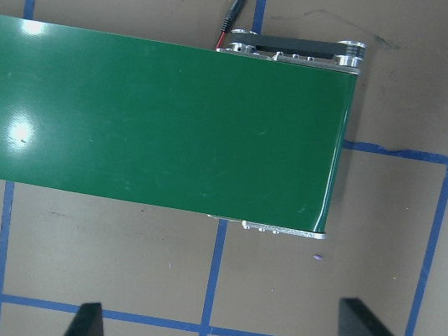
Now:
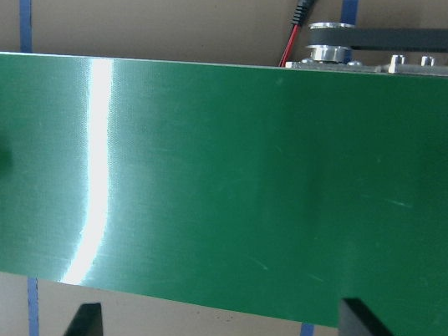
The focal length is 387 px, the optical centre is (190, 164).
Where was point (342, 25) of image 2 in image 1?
[251, 32]
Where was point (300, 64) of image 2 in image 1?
[225, 50]
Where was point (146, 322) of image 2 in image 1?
[101, 242]
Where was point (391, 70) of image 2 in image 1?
[275, 59]
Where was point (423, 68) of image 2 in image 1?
[292, 59]
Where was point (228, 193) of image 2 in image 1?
[175, 128]
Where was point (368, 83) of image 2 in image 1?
[262, 65]
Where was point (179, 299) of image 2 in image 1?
[136, 201]
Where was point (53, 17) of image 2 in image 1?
[52, 3]
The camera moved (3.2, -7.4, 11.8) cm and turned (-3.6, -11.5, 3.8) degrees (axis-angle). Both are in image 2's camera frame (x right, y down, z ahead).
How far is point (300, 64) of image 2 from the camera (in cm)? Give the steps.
Same point in image 1: (225, 50)
Lens distortion: small
With the camera's turn undone = (225, 50) rotated by (3.6, 11.5, -3.8) degrees = (298, 13)
Parallax in y = 13 - 64 = -51 px
Pixels from centre = 13 - 164 = -151 px
Depth = (focal length * move down - pixels from centre * move ahead) / parallax = (387 * (-7.4) - (-151) * 11.8) / (-51) = (-2863.8 - (-1781.8)) / (-51) = -1082 / (-51) = 21.2 cm
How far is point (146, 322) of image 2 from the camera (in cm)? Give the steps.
Same point in image 1: (101, 242)
Lens distortion: small
With the camera's turn undone = (101, 242) rotated by (3.6, 11.5, -3.8) degrees = (185, 218)
Parallax in y = 218 - 322 = -104 px
Pixels from centre = 218 - 164 = 54 px
Depth = (focal length * move down - pixels from centre * move ahead) / parallax = (387 * (-7.4) - 54 * 11.8) / (-104) = (-2863.8 - 637.2) / (-104) = -3501 / (-104) = 33.7 cm
